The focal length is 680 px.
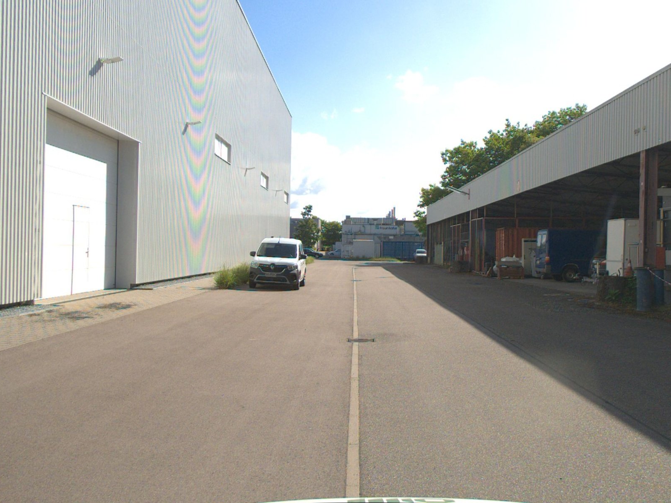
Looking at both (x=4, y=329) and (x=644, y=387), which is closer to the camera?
(x=644, y=387)

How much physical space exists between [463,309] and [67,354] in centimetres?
1044

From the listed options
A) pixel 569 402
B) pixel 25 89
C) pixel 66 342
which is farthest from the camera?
pixel 25 89

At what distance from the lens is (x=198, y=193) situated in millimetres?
29351

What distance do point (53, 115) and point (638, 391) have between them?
1481 cm

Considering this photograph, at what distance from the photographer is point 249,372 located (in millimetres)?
8551

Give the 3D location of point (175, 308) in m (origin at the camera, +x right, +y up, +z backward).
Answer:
(-3.78, -1.27, -16.17)

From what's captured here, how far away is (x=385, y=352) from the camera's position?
10525 millimetres

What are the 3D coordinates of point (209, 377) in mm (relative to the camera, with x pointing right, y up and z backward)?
(-1471, -1403, -7974)

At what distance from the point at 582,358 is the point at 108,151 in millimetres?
15867

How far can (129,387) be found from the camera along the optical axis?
24.3 feet

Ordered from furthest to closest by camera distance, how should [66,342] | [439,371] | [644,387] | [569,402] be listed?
[66,342]
[439,371]
[644,387]
[569,402]

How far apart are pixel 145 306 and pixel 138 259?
5569 millimetres

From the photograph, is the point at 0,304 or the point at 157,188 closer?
the point at 0,304

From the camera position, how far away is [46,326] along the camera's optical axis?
11986 millimetres

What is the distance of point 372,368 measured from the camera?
9084mm

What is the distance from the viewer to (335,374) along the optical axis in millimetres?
8660

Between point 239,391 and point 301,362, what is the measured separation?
2.16 metres

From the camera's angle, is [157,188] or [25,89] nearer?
[25,89]

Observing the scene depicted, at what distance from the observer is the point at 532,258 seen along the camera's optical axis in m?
34.1

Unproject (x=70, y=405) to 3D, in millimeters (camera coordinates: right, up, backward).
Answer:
(-2480, -1374, -6462)

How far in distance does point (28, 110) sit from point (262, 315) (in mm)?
6368

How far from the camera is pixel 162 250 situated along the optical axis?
24229mm
